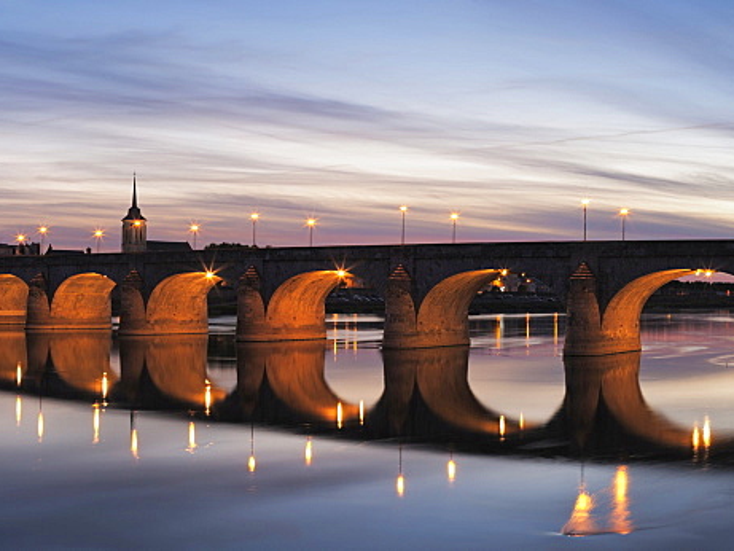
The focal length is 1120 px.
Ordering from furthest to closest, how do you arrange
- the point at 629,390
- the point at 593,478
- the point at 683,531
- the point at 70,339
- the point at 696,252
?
1. the point at 70,339
2. the point at 696,252
3. the point at 629,390
4. the point at 593,478
5. the point at 683,531

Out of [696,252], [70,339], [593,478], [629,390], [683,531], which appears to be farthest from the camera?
[70,339]

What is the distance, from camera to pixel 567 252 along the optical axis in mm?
58772

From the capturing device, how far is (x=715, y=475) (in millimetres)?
25208

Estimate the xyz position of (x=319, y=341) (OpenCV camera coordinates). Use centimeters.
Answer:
(-306, 437, 7563)

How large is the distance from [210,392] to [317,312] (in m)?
31.6

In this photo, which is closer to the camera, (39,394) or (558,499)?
(558,499)

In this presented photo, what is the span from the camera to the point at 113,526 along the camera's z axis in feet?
71.3

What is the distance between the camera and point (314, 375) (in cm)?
5262

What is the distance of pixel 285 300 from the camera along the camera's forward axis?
243ft

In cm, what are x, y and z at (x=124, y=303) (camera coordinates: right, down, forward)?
(-1668, 195, 8200)

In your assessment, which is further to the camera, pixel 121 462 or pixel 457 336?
pixel 457 336

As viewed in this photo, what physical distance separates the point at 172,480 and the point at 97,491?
5.84ft

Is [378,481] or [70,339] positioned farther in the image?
[70,339]

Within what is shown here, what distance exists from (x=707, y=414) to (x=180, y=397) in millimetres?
19985

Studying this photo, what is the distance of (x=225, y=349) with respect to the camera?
70168mm

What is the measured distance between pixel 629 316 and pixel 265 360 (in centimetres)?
1996

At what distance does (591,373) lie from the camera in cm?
5077

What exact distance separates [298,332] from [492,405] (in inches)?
1430

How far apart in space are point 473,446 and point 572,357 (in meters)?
28.0

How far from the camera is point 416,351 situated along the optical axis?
64.5m

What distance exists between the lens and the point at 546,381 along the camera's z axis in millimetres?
48503

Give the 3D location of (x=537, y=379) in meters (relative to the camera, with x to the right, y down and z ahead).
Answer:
(7.53, 4.64, 49.40)
